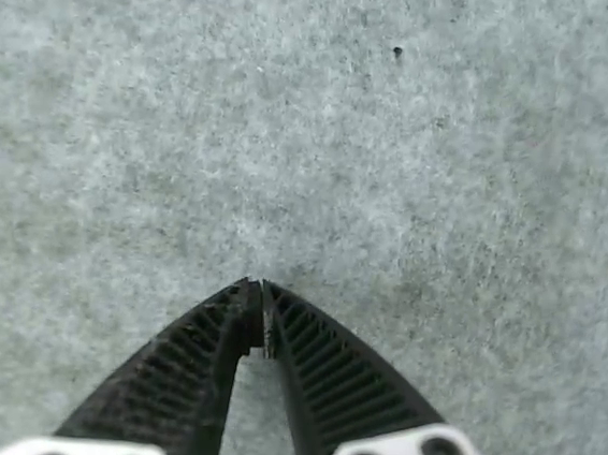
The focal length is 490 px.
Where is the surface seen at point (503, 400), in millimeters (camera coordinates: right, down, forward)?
(60, 52, 149)

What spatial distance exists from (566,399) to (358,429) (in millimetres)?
97

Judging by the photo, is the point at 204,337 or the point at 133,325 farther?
the point at 133,325

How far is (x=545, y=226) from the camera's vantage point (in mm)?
152

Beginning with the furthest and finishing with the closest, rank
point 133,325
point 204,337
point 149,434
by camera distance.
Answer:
1. point 133,325
2. point 204,337
3. point 149,434

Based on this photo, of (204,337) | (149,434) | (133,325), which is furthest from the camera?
(133,325)

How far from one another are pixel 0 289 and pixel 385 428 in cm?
11.0

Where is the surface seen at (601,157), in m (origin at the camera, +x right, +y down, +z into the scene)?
(0.093, -0.022, 0.154)

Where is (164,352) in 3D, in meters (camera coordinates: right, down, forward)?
(-0.029, 0.026, 0.102)

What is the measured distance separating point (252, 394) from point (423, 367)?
5.1cm

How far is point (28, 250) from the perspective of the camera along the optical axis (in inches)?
5.27

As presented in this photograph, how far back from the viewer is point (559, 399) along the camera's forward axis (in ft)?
0.49

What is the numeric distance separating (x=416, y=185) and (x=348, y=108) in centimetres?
3.1

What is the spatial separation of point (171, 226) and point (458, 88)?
9.6 cm

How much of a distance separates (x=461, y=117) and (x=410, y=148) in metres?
0.02

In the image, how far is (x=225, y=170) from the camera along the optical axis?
0.470ft

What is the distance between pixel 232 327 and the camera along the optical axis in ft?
0.37

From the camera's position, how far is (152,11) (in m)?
0.14

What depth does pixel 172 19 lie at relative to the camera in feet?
0.47

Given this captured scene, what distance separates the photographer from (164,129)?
14.1cm

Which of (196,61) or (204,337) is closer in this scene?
(204,337)

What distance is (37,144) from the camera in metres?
0.14

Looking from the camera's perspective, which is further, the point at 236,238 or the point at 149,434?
the point at 236,238
